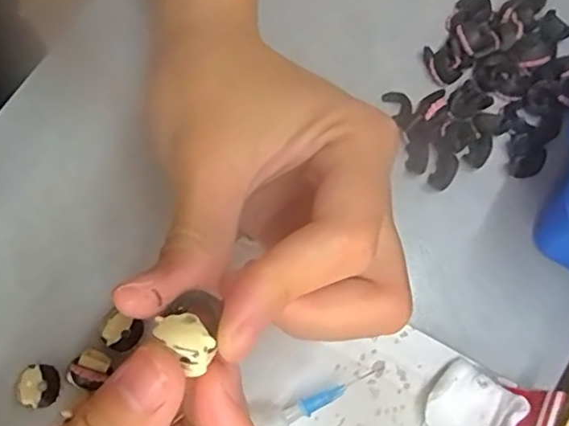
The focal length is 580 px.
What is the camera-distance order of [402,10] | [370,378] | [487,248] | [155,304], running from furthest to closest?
[402,10]
[487,248]
[370,378]
[155,304]

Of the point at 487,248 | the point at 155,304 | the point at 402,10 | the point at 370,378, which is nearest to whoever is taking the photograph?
the point at 155,304

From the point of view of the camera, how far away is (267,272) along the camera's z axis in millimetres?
133

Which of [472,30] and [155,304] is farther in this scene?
[472,30]

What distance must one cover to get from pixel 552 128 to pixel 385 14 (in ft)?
0.326

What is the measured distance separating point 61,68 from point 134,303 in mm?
157

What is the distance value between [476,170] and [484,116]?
1.00 inches

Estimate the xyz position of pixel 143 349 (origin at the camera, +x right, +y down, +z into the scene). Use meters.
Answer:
(-0.031, 0.030, 0.123)

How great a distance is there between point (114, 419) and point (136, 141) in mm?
143

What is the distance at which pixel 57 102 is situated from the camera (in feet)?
0.811

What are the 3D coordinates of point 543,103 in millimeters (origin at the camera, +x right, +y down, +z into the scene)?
(115, -48, 271)

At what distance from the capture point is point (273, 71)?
180 mm

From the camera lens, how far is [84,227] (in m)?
0.237

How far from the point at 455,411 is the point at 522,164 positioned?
0.112 meters

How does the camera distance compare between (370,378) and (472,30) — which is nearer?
(370,378)

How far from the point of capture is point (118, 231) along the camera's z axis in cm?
23.5

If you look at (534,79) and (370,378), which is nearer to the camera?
(370,378)

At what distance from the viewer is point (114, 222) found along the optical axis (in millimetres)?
237

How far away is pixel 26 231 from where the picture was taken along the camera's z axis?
0.774 ft

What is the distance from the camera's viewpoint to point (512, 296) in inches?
9.86

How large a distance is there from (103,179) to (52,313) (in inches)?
2.34

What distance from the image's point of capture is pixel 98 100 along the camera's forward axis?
0.247 metres

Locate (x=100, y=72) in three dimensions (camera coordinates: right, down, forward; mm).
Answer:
(-79, -59, 247)
